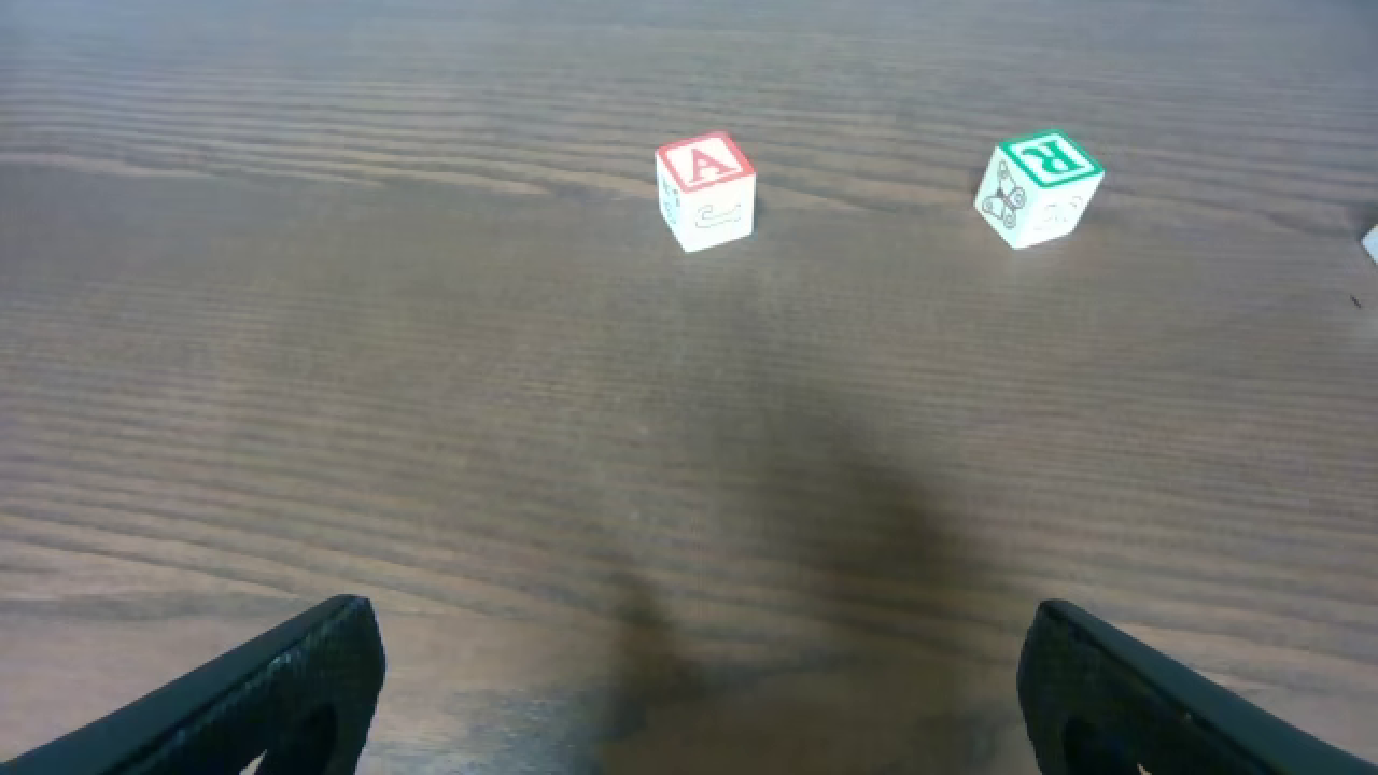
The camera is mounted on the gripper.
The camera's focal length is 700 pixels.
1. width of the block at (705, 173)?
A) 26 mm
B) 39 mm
B
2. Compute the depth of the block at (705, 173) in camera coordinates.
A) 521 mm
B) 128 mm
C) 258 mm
C
